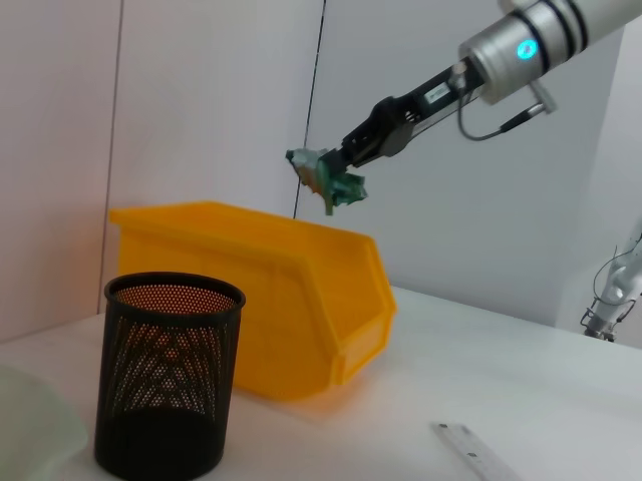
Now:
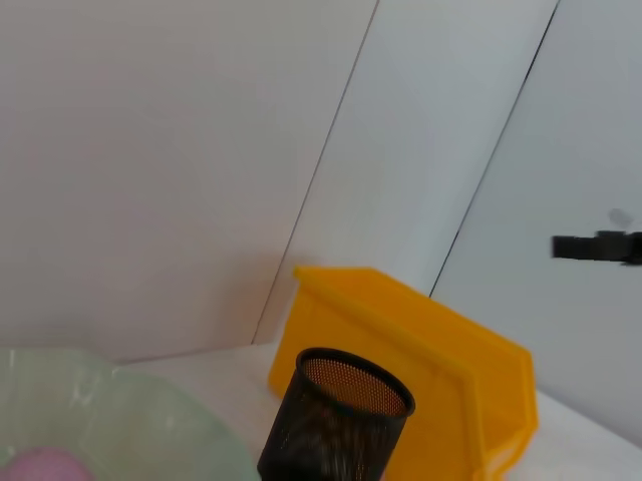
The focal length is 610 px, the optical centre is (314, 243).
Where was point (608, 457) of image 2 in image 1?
[478, 328]
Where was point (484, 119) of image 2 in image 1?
[292, 38]
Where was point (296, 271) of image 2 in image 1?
[112, 215]
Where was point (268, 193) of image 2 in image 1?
[61, 142]
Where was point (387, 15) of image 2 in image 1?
out of view
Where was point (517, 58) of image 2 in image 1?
out of view
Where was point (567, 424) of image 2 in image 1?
[437, 310]
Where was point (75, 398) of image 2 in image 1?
out of view
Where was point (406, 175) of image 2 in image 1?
[224, 106]
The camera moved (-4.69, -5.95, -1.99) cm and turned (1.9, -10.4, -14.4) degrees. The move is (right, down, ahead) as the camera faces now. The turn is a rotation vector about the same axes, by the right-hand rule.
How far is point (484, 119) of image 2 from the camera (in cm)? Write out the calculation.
Match in image 1: (292, 38)
Lens distortion: small
Without the rotation = (292, 38) rotated by (-1.9, 10.4, 14.4) degrees = (452, 72)
Parallax in y = 72 - 119 = -47 px
Pixels from centre = 72 - 243 = -171 px
Depth = (focal length * move down - pixels from centre * move ahead) / parallax = (610 * (-5.95) - (-171) * (-1.99)) / (-47) = (-3629.5 - 340.29) / (-47) = -3969.79 / (-47) = 84.5 cm
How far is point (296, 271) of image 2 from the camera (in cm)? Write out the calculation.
Match in image 1: (112, 215)
Lens distortion: small
Without the rotation = (112, 215) rotated by (-1.9, 10.4, 14.4) degrees = (238, 202)
Parallax in y = 202 - 271 = -69 px
Pixels from centre = 202 - 243 = -41 px
Depth = (focal length * move down - pixels from centre * move ahead) / parallax = (610 * (-5.95) - (-41) * (-1.99)) / (-69) = (-3629.5 - 81.59) / (-69) = -3711.09 / (-69) = 53.8 cm
